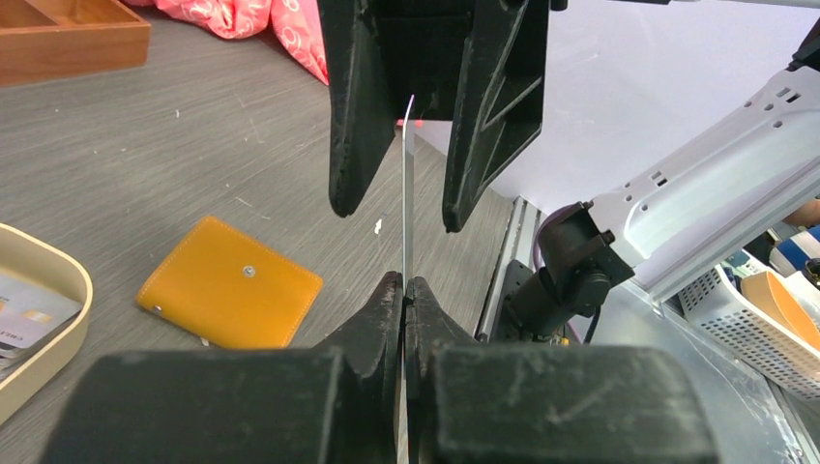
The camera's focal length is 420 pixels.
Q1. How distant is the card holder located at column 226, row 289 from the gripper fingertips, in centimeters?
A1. roughly 19.5 centimeters

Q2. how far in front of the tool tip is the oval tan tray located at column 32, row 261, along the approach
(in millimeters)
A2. roughly 60 millimeters

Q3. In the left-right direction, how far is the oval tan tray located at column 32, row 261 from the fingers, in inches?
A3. 8.5 inches to the left

